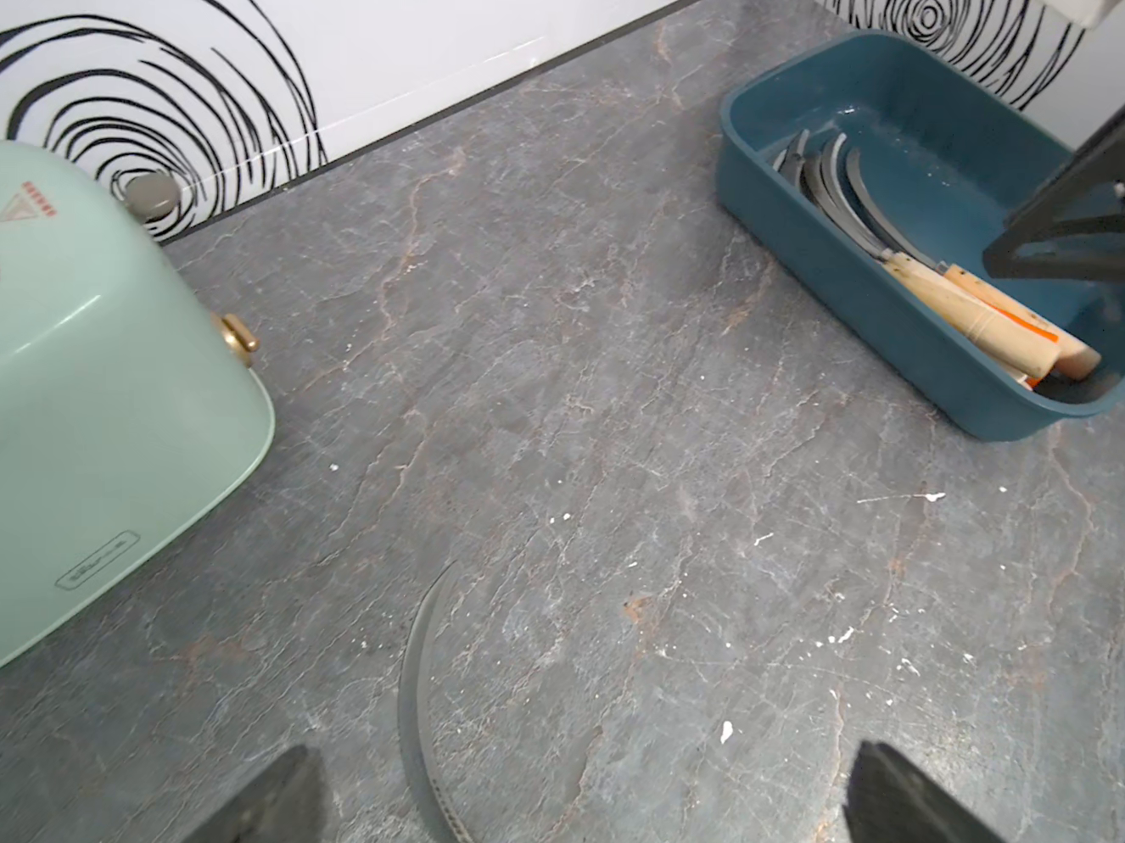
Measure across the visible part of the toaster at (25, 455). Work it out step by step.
Real size ≈ 23.3 cm
Edges: (25, 145), (25, 649)
Apparent size = 649 - 145 = 504 px
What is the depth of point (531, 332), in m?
0.439
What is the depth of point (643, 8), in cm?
65.6
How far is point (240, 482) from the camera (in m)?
0.368
